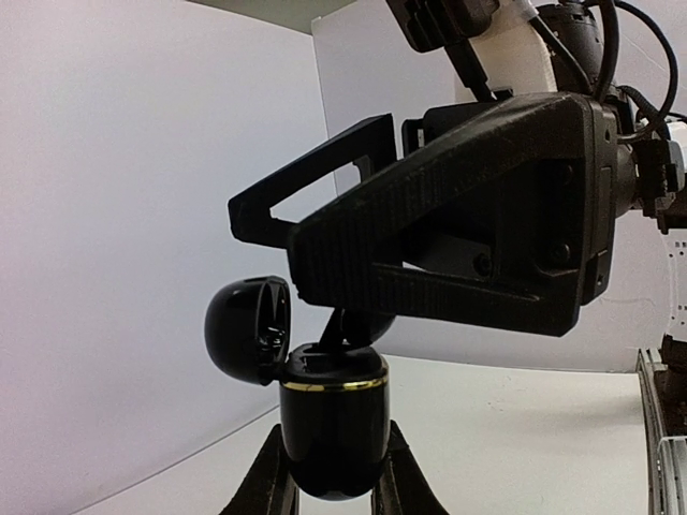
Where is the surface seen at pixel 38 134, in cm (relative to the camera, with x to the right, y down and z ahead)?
(-45.2, -17.9, 41.4)

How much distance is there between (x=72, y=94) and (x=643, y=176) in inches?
27.67

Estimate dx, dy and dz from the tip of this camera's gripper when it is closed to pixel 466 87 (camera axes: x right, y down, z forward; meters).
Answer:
(0.051, -0.115, 0.030)

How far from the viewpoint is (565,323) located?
0.271ft

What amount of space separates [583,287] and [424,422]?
1.988ft

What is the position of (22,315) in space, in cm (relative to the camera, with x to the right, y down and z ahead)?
(-45.3, 9.4, 39.3)

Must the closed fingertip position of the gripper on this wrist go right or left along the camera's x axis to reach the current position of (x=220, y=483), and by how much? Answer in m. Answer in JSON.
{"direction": "left", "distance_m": 0.181}

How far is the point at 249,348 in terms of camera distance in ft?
0.22

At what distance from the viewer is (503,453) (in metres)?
0.46

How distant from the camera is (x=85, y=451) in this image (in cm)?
43.8

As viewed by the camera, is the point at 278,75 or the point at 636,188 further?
the point at 278,75

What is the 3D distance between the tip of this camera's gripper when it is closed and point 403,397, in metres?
0.68

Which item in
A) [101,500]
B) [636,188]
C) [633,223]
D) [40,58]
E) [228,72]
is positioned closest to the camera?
[636,188]

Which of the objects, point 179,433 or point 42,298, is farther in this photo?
point 179,433

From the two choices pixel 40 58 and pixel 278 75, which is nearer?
pixel 40 58

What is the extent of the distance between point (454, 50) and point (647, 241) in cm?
72.5

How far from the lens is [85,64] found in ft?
1.52

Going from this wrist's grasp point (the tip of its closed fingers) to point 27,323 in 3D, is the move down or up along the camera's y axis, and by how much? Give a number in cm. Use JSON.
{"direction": "down", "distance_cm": 5.3}

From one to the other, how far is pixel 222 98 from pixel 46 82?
1.199ft

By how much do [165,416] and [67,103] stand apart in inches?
22.17

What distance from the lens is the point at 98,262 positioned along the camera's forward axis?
19.61 inches

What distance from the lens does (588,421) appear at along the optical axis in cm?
46.5

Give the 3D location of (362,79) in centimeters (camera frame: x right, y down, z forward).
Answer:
(7.5, -44.2, 87.2)

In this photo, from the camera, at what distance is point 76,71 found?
453mm

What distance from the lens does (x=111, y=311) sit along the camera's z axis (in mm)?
511

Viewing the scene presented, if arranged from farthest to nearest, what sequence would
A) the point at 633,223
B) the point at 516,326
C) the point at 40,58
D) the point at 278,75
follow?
1. the point at 278,75
2. the point at 633,223
3. the point at 40,58
4. the point at 516,326
